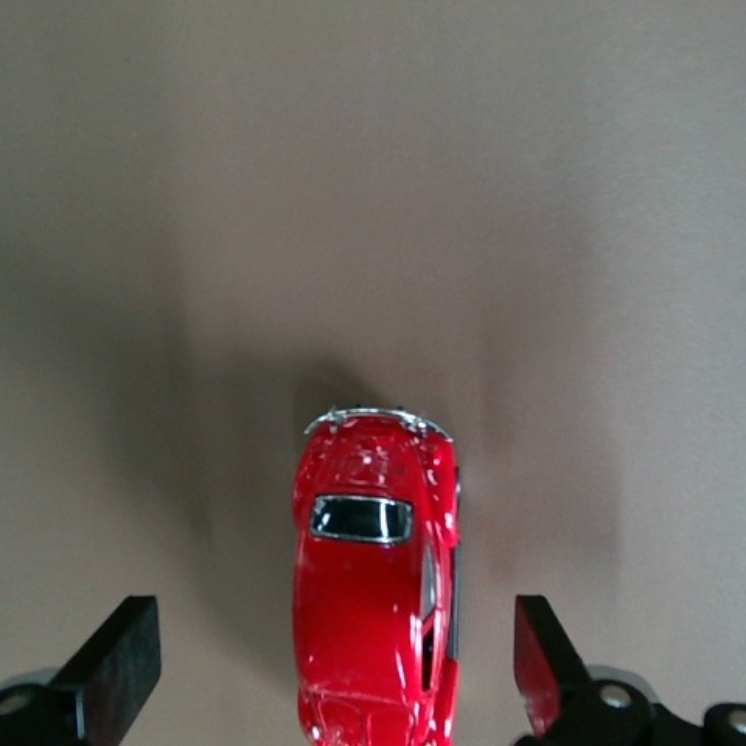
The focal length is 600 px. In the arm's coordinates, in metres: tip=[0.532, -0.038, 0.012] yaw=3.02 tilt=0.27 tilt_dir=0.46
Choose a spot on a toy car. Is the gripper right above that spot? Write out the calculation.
Toy car: pixel (376, 490)
Where the gripper would land: (338, 607)
Error right in the picture: about 0.014 m
Error up in the picture: about 0.041 m
Picture right, in the arm's axes = (cos(yaw), sin(yaw)) = (cos(3.02), sin(3.02)) = (-0.993, 0.121)
Picture up, in the arm's axes = (-sin(yaw), cos(yaw)) = (-0.121, -0.993)
Move = error right * picture right + error up * picture up = 0.014 * (-0.993, 0.121) + 0.041 * (-0.121, -0.993) = (-0.019, -0.039) m
New position = tip + move = (0.532, -0.038) + (-0.019, -0.039) = (0.513, -0.077) m
Distance to move = sqrt((-0.019)^2 + (-0.039)^2) = 0.043 m
Lined up (within 0.02 m)? 0.043 >= 0.02, so no
